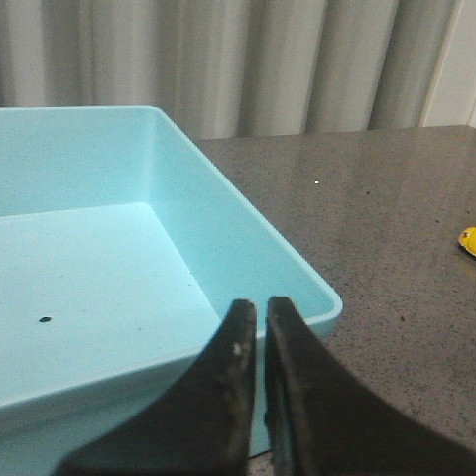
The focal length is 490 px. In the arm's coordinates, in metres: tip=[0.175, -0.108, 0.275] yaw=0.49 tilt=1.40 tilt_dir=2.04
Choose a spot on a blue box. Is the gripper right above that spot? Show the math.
Blue box: pixel (102, 248)
Spot straight below the gripper: below the image
Error right in the image ≈ -0.104 m
Error up in the image ≈ 0.264 m
Image right, in the arm's axes = (cos(yaw), sin(yaw)) = (cos(0.49), sin(0.49)) = (0.882, 0.471)
Image up, in the arm's axes = (-sin(yaw), cos(yaw)) = (-0.471, 0.882)
Move = error right × image right + error up × image up = -0.104 × (0.882, 0.471) + 0.264 × (-0.471, 0.882) = (-0.216, 0.184) m
Goal = tip + move = (0.175, -0.108) + (-0.216, 0.184) = (-0.041, 0.076) m
Distance to move = √((-0.216)² + 0.184²) = 0.284 m
Lined up (within 0.02 m)? 0.284 ≥ 0.02, so no
